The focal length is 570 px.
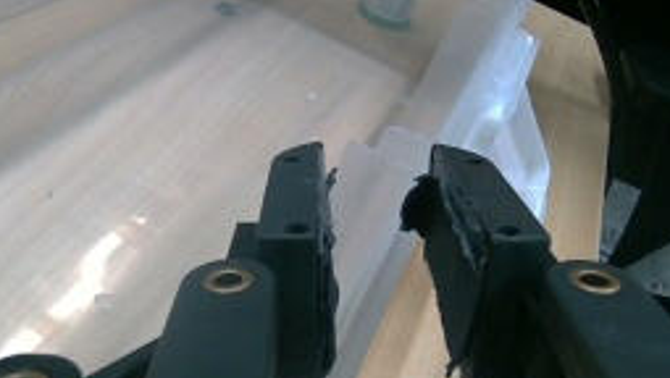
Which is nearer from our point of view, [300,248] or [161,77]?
[300,248]

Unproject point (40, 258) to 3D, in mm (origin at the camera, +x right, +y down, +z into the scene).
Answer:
(-101, 24, 195)

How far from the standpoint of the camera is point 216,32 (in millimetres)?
330

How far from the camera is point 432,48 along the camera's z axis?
0.395 metres

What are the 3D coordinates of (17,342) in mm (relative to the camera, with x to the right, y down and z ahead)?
(-97, 47, 171)

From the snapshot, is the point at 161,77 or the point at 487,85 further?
the point at 161,77

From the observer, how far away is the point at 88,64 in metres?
0.277

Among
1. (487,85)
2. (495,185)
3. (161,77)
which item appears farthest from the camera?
(161,77)

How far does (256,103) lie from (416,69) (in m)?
0.125

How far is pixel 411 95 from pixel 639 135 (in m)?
0.188

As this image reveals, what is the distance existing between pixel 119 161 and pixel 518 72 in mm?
161

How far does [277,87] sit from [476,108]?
17.1cm

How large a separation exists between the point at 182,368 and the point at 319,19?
0.344 m

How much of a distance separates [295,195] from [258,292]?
0.081ft

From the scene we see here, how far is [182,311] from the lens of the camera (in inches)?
2.77

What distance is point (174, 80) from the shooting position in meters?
0.287

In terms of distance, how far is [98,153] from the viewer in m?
0.237

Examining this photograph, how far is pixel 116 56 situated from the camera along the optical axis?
0.941ft

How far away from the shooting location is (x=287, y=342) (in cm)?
8.5

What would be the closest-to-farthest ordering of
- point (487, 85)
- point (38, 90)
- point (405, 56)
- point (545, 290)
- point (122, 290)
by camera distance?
point (545, 290), point (487, 85), point (122, 290), point (38, 90), point (405, 56)

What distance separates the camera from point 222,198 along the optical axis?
239 millimetres

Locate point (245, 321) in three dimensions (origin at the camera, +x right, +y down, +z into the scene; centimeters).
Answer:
(-1.1, 1.6, 6.8)

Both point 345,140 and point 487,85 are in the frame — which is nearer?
point 487,85
